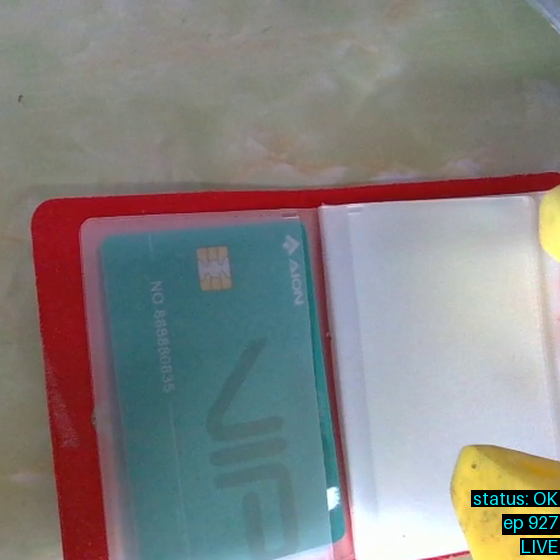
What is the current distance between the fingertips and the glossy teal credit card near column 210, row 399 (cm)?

Roughly 2.5 centimetres.

